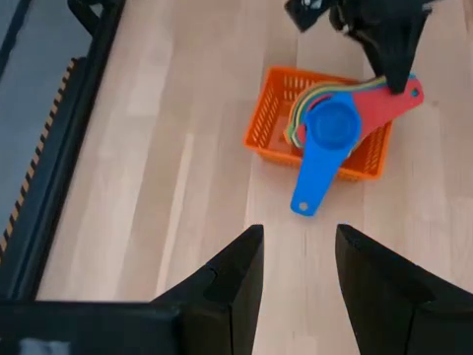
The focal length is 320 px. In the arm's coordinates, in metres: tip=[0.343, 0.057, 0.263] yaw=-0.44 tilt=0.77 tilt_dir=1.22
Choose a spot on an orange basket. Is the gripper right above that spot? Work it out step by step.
Orange basket: pixel (289, 80)
Going straight down, the gripper lands at: (300, 296)
Gap right in the image ~ -0.002 m
Gap up in the image ~ 0.244 m
Image right, in the arm's axes = (cos(yaw), sin(yaw)) = (cos(-0.44), sin(-0.44)) = (0.905, -0.426)
Image up, in the arm's axes = (-sin(yaw), cos(yaw)) = (0.426, 0.905)
Move = gap right * image right + gap up * image up = -0.002 * (0.905, -0.426) + 0.244 * (0.426, 0.905) = (0.102, 0.222) m
Target = tip + move = (0.343, 0.057) + (0.102, 0.222) = (0.445, 0.279) m
Length of the move = sqrt(0.102**2 + 0.222**2) = 0.244 m
Lined up (within 0.02 m)? 0.244 >= 0.02, so no
